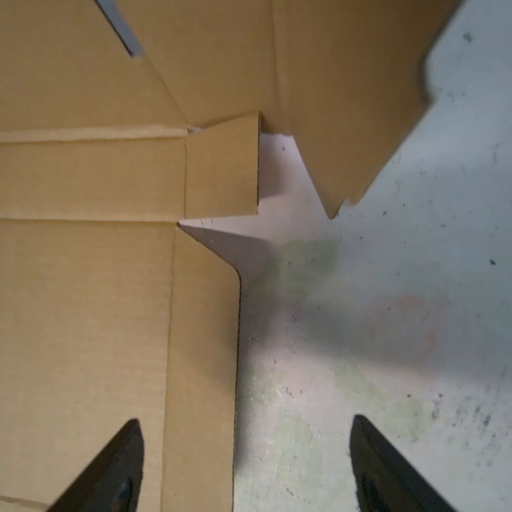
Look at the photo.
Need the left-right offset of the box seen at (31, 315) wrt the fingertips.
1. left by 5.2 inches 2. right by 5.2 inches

1.

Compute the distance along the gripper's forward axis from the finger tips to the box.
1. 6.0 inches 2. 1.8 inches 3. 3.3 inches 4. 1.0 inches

3.

